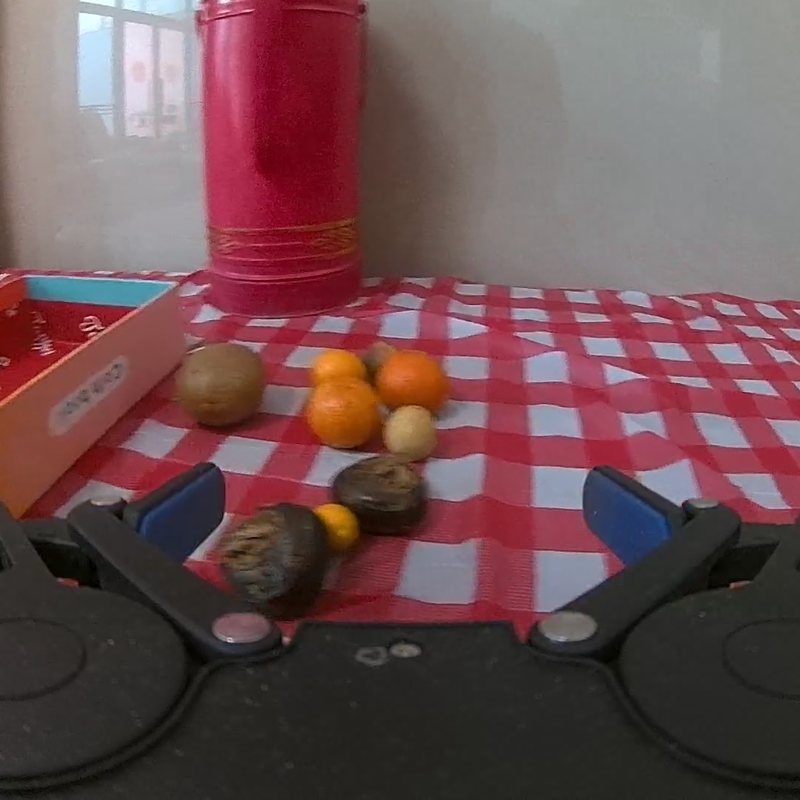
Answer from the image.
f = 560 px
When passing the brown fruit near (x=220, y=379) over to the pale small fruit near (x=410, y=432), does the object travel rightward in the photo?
Yes
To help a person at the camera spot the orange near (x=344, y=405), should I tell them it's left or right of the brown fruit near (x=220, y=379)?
Right
